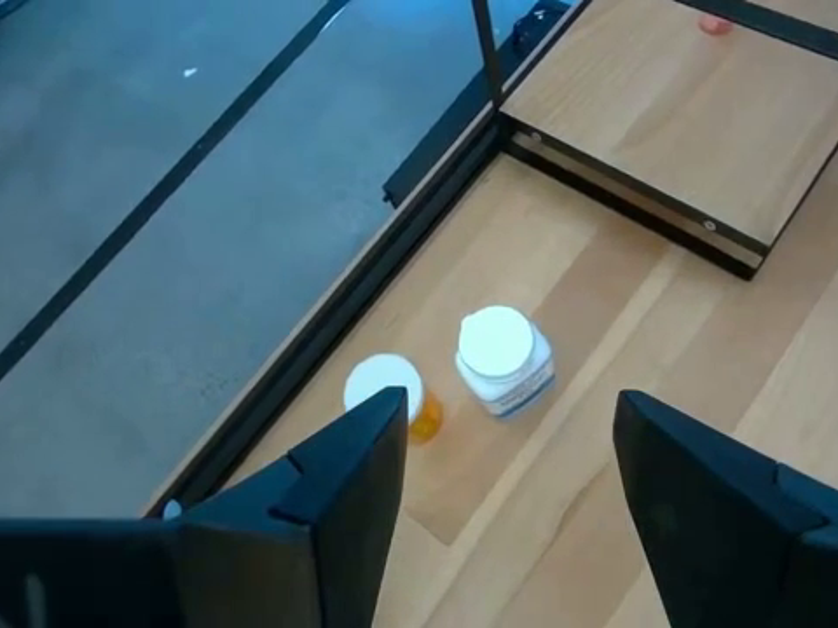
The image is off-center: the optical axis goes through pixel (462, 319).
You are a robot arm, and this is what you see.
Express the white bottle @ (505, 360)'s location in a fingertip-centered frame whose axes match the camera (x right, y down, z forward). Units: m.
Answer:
(0.012, 0.002, 0.179)
